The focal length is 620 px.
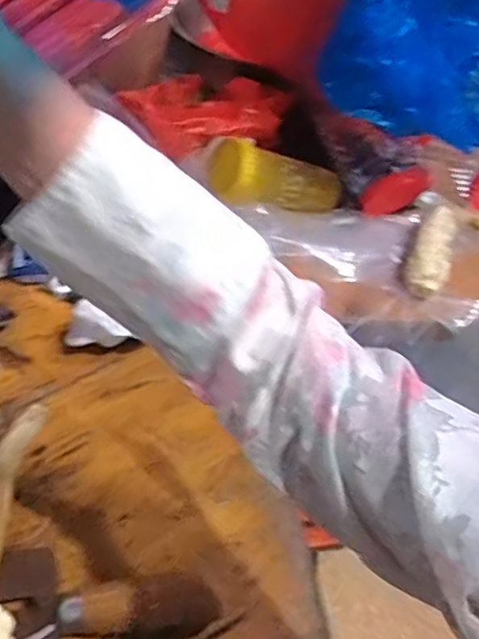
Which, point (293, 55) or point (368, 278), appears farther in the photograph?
point (293, 55)

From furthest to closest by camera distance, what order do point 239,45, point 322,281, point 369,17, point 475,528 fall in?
point 239,45, point 322,281, point 369,17, point 475,528

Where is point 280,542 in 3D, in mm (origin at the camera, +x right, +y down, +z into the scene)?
(28, 162, 487)

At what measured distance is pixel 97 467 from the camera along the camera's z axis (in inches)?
19.65

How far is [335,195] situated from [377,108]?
139 mm

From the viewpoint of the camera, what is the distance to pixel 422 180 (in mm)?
767

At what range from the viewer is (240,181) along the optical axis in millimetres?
729

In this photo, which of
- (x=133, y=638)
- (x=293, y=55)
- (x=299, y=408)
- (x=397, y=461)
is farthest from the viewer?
(x=293, y=55)

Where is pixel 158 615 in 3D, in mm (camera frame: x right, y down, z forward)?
(-53, 184, 412)

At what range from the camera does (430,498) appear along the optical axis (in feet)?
0.89

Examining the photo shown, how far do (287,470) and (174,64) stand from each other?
80.7 centimetres

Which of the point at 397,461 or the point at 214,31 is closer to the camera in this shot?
the point at 397,461

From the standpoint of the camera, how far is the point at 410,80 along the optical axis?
66.2 cm

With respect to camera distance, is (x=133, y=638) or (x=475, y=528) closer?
(x=475, y=528)

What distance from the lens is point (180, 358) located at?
330 mm

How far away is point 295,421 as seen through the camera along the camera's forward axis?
32.3 centimetres

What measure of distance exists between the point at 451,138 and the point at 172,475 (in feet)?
1.61

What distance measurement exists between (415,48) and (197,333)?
488mm

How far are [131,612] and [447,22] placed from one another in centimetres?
69.8

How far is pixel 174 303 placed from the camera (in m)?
0.30

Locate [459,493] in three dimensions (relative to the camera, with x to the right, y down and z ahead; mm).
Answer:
(86, 68, 268)

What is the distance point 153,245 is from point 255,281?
5.9 cm

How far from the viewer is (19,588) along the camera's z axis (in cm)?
42.0
